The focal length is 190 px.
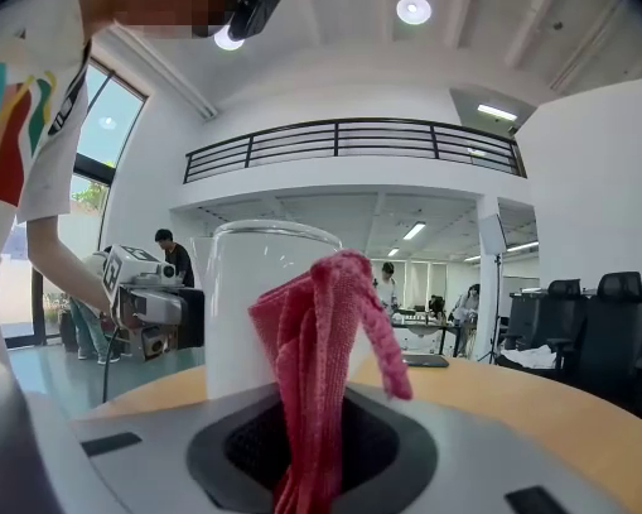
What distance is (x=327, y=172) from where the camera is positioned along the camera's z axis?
2670mm

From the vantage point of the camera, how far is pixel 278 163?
2.842 metres

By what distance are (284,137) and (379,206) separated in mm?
2081

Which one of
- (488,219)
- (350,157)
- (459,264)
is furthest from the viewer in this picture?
(459,264)

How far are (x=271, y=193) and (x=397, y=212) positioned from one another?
8.204 feet

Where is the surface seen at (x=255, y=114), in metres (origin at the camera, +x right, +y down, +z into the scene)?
(-1.283, -2.934, 3.420)

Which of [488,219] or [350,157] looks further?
[350,157]

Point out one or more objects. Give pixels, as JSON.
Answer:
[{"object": "kettle", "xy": [242, 310]}, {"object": "cloth", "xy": [319, 373]}]

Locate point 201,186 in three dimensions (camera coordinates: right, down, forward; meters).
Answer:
(-2.158, -1.354, 3.131)

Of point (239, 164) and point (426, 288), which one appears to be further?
point (426, 288)

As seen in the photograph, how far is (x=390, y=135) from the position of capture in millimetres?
2781

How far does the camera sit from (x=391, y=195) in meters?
3.189

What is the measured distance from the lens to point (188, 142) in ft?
11.509

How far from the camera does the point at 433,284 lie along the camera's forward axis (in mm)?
6469

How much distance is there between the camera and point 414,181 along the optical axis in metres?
2.429

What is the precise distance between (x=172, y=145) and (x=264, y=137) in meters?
1.982

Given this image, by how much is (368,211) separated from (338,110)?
1.979 metres

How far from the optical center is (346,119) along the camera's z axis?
2.894 metres
